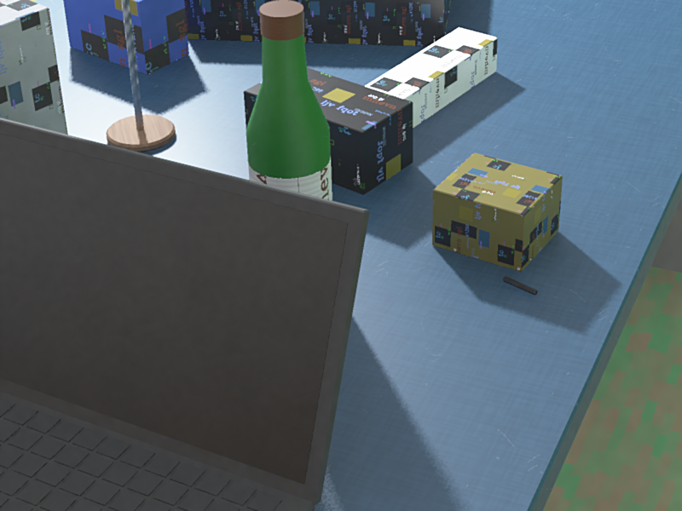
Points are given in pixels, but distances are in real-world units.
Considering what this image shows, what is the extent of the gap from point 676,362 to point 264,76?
1.170m

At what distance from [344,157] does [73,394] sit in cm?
36.0

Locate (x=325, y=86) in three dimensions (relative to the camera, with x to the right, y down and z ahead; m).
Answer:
(-0.014, -0.150, 1.210)

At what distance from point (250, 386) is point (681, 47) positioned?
757mm

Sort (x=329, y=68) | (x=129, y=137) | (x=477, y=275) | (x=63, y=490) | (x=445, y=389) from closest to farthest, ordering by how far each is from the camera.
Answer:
(x=63, y=490) → (x=445, y=389) → (x=477, y=275) → (x=129, y=137) → (x=329, y=68)

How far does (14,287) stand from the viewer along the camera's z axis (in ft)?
3.006

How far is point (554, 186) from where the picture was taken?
1.074m

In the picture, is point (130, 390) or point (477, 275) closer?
point (130, 390)

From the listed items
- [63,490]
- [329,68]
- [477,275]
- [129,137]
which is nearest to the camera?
[63,490]

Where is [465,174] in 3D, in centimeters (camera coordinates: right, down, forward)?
(9.9, -6.5, 108.9)

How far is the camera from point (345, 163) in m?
1.165

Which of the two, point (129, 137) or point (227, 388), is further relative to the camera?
point (129, 137)

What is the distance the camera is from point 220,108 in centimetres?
131.5

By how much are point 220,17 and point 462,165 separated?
0.442m

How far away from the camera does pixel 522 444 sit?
0.892 metres

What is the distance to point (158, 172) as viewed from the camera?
2.801 ft

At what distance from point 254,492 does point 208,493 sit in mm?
28

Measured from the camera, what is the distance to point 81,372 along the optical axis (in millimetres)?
900

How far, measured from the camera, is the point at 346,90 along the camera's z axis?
1202 millimetres

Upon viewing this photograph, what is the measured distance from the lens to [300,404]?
828mm

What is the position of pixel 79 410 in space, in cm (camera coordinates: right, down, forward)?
(-17.4, 10.3, 90.5)

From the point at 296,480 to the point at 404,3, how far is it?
2.287 feet
